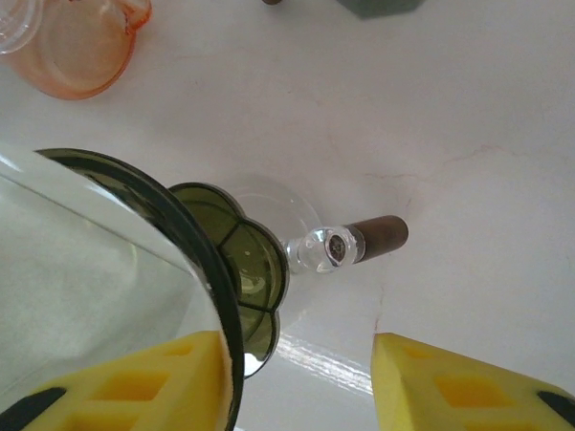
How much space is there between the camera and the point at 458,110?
256mm

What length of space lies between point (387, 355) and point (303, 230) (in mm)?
200

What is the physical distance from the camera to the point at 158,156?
0.295 metres

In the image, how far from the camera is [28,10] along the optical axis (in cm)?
20.9

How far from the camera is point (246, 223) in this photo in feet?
0.544

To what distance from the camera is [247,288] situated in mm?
166

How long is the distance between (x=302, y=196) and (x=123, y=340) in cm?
17.1

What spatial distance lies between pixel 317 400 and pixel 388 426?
0.724 feet

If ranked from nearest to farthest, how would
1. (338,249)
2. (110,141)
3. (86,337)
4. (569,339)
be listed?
(86,337), (338,249), (569,339), (110,141)

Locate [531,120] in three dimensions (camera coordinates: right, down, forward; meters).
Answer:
(0.164, -0.064, 0.249)

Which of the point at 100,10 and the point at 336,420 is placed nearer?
the point at 100,10

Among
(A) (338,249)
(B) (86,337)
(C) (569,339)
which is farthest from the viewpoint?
(C) (569,339)

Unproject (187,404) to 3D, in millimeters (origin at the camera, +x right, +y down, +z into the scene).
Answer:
(-17, 33, 65)

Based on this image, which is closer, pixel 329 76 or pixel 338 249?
pixel 338 249

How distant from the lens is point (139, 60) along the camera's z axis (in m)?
0.295

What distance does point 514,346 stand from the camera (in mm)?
254

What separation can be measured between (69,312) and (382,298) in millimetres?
202

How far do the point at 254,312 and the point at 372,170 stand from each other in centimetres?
14.7

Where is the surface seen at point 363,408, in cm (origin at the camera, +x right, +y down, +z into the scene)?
(5.5, 14.2, 27.3)

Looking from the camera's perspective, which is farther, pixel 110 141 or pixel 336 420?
pixel 110 141

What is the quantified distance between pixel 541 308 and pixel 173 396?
0.270m

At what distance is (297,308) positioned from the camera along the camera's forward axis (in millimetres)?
280

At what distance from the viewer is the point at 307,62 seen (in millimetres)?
273
